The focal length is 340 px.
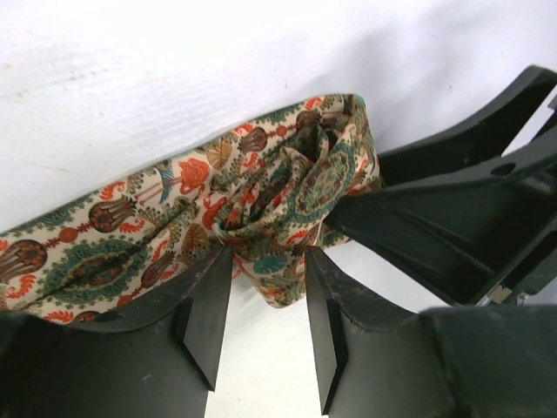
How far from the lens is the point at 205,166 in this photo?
0.16 meters

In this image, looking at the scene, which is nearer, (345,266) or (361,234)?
(361,234)

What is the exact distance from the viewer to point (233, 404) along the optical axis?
0.21m

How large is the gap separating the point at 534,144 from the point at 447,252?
0.183ft

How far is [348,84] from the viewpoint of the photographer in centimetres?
20.6

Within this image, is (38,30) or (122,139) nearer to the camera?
(38,30)

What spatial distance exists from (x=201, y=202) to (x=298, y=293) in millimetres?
67

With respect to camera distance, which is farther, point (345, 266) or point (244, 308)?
point (345, 266)

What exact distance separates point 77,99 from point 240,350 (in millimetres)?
154

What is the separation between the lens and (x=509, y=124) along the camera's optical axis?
0.18m

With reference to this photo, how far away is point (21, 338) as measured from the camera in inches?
1.38

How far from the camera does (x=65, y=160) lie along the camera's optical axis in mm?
127

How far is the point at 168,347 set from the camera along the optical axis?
0.07m

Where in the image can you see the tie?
[174, 209]

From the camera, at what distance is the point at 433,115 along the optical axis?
10.54 inches

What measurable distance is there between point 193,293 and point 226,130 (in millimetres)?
96

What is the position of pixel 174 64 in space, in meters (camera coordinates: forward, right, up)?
(0.144, -0.045, 0.064)

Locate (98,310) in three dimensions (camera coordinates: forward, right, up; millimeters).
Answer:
(143, -77, -41)
